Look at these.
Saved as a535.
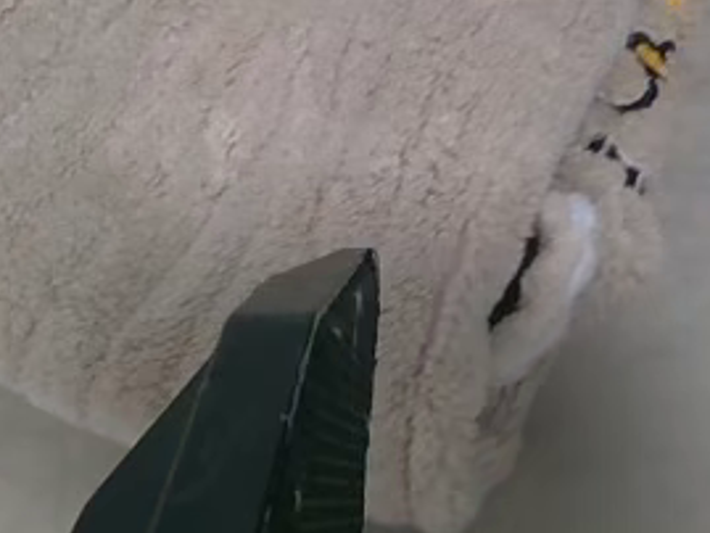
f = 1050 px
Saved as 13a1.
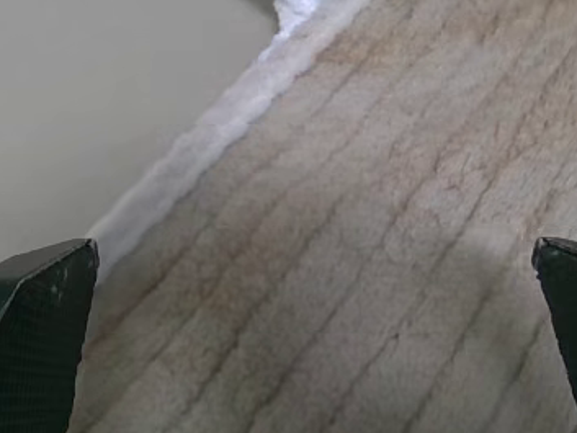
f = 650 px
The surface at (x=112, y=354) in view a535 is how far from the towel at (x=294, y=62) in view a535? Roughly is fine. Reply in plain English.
I'd say 5 cm.

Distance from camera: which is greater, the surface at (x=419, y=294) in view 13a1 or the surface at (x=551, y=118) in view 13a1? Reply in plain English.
Farther: the surface at (x=551, y=118) in view 13a1

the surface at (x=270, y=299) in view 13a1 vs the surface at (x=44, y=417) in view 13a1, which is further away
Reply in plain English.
The surface at (x=270, y=299) in view 13a1 is the more distant one.

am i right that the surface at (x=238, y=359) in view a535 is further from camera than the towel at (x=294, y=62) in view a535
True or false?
false

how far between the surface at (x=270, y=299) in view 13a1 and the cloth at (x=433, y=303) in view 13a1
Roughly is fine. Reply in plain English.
Roughly 3 cm in a straight line.

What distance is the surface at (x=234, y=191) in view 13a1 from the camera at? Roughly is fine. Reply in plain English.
Its depth is about 13 cm.

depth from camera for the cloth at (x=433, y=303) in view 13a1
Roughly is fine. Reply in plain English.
Maybe 12 cm.

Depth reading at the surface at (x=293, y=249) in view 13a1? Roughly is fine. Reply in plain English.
Roughly 13 cm from the viewpoint.

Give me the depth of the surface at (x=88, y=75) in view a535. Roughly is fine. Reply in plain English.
I'd say 15 cm.

